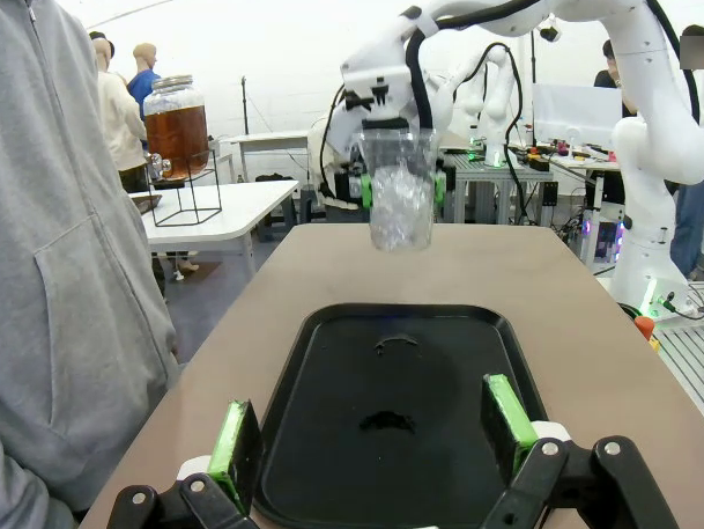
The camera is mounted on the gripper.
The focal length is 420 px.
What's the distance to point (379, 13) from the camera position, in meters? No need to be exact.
3.24 m
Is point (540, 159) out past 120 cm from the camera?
yes
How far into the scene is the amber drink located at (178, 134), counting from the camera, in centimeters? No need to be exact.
93 cm
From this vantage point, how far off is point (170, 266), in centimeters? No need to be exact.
288 cm
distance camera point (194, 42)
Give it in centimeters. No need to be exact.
349 cm
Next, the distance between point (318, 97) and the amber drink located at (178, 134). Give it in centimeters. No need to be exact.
294 cm
